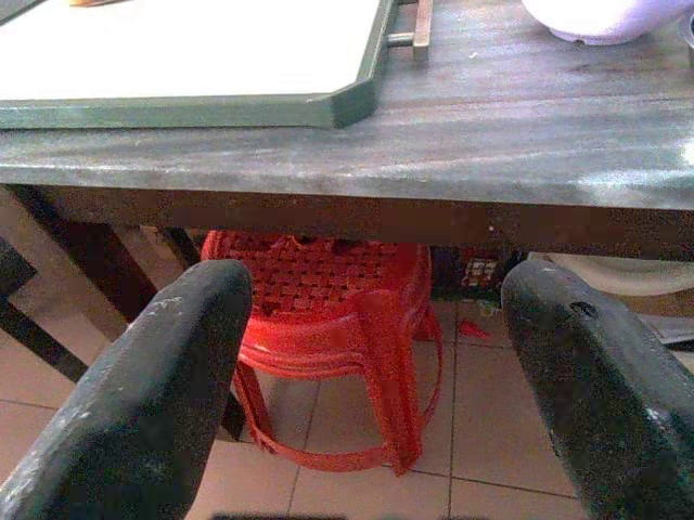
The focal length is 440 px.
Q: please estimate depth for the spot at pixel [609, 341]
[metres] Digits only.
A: 0.069
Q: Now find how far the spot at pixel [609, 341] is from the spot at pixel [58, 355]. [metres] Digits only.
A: 0.945
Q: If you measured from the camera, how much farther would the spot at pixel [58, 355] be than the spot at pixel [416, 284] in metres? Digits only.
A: 0.269
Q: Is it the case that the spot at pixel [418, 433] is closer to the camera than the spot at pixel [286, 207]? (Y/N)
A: N
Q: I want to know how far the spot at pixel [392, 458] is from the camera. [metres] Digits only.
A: 0.740
